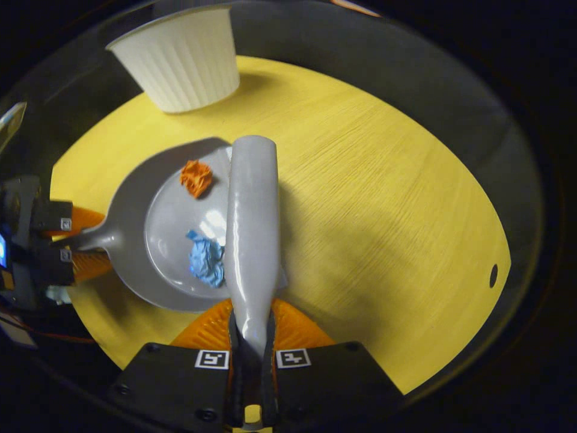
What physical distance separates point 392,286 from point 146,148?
33.7cm

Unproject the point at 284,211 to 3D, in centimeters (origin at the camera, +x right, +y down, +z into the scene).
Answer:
(-0.3, -0.5, 17.8)

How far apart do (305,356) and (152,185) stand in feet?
0.68

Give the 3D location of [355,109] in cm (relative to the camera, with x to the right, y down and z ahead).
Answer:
(10.5, -17.4, 23.5)

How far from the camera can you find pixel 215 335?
76mm

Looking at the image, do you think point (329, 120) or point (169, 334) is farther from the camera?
point (329, 120)

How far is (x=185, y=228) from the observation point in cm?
16.3

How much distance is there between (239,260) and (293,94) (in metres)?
0.27

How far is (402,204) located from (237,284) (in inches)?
7.41

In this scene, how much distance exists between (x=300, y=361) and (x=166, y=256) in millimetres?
156

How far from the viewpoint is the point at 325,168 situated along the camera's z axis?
0.20 metres

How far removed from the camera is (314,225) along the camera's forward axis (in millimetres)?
176

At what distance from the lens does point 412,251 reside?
176 mm

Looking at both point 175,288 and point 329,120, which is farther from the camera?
point 329,120

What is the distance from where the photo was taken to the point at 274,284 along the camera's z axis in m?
0.10

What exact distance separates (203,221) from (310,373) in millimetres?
158

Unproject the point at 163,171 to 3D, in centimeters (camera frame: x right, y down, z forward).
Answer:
(-12.3, -5.7, 16.9)

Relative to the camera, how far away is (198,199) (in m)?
0.17

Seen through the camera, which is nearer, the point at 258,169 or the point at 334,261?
the point at 258,169

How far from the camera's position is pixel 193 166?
0.17 metres

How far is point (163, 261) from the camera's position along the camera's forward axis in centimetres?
15.3
